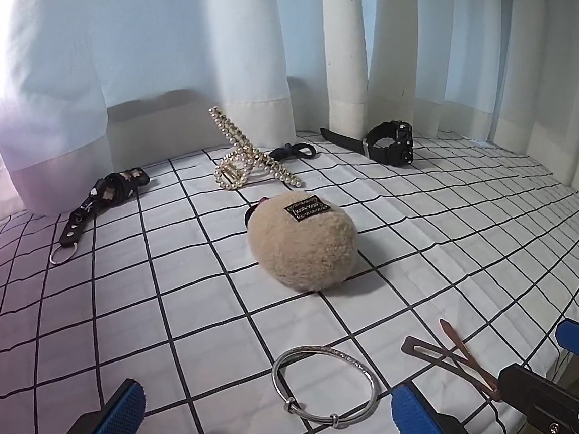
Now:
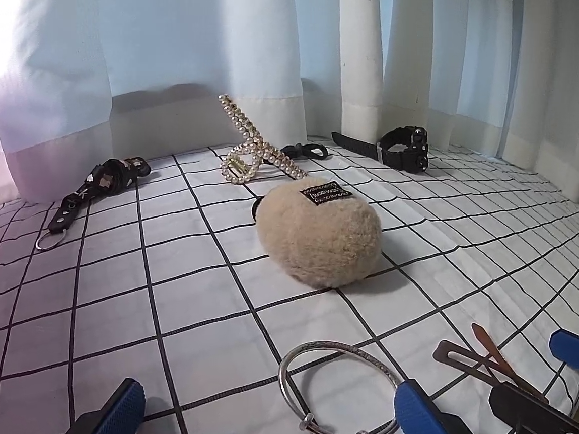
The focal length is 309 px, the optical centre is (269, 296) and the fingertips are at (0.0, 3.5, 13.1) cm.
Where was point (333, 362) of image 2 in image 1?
[314, 356]
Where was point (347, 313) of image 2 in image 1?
[327, 314]
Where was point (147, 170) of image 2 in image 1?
[146, 180]
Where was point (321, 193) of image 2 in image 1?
[303, 208]
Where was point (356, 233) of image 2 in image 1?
[333, 246]
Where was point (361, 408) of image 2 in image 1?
[337, 394]
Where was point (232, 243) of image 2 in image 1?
[228, 252]
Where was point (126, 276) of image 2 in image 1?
[137, 287]
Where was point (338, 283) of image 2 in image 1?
[319, 287]
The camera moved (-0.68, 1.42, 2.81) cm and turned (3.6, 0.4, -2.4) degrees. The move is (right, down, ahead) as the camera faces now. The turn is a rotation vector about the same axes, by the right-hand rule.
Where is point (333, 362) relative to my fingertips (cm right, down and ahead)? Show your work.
Match in image 1: (314, 356)
Lens distortion: small
Corrected for the turn = (314, 356) rotated by (-3.6, -0.4, 2.4) degrees = (309, 378)
Shift in x = 309 − 333 = -24 px
Pixels from centre = 309 − 269 = 40 px
Depth = (focal length × move right − pixels from centre × move ahead) / shift = (309 × (-0.68) − 40 × 2.81) / (-24) = (-210.12 − 112.4) / (-24) = -322.52 / (-24) = 13.4 cm
Right of the camera = (x − centre x) × depth / focal length = (333 − 269) × 13.4 / 309 = 2.8 cm
Down from the camera = (y − centre y) × depth / focal length = (362 − 296) × 13.4 / 309 = 2.9 cm
From the fingertips = (right, down, depth) − fingertips = (2.8, 2.9, 13.4) − (0.0, 3.5, 13.1) = (2.8, -0.6, 0.3) cm
Between the fingers? maybe
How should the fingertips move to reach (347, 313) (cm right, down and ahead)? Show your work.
Match in image 1: (327, 314)
Lens distortion: small
Corrected for the turn = (327, 314) rotated by (-3.6, -0.4, 2.4) degrees = (324, 336)
Shift in x = 324 − 347 = -23 px
Pixels from centre = 324 − 269 = 55 px
Depth = (focal length × move right − pixels from centre × move ahead) / shift = (309 × (-0.68) − 55 × 2.81) / (-23) = (-210.12 − 154.55) / (-23) = -364.67 / (-23) = 15.9 cm
Right of the camera = (x − centre x) × depth / focal length = (347 − 269) × 15.9 / 309 = 4.0 cm
Down from the camera = (y − centre y) × depth / focal length = (313 − 296) × 15.9 / 309 = 0.9 cm
From the fingertips = (right, down, depth) − fingertips = (4.0, 0.9, 15.9) − (0.0, 3.5, 13.1) = (4.0, -2.6, 2.8) cm
Between the fingers? no
